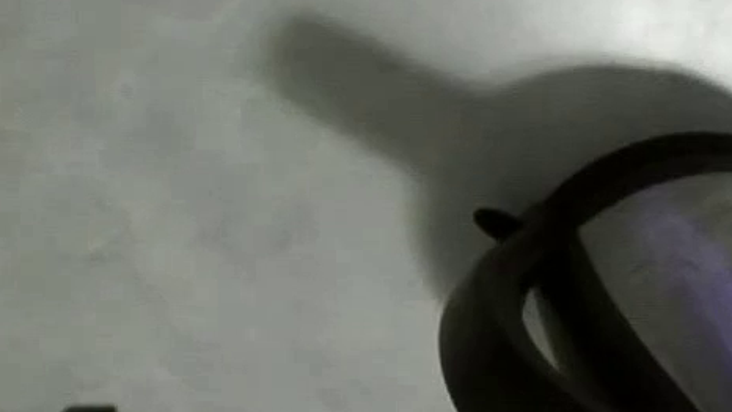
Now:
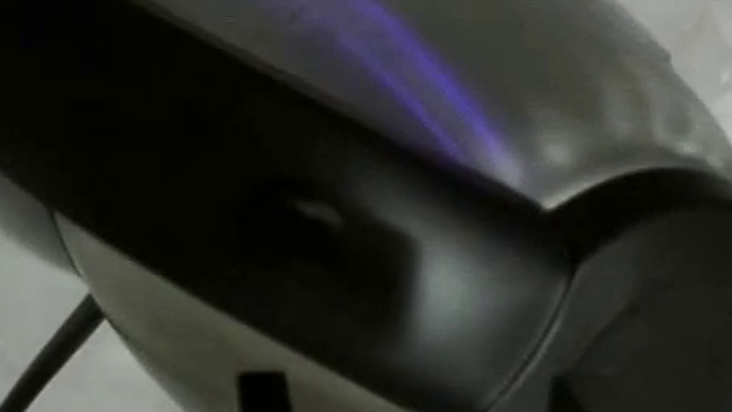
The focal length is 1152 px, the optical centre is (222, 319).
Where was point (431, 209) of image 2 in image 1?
out of view
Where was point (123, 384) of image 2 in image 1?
out of view
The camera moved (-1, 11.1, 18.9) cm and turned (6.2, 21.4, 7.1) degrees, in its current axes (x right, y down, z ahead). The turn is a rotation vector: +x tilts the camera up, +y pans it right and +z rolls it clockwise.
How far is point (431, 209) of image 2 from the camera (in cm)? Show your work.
In image 1: out of view, so can't triangulate
Estimated depth ≈ 19.2 cm
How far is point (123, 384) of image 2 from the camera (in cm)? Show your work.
In image 1: out of view, so can't triangulate
Estimated depth ≈ 45.0 cm
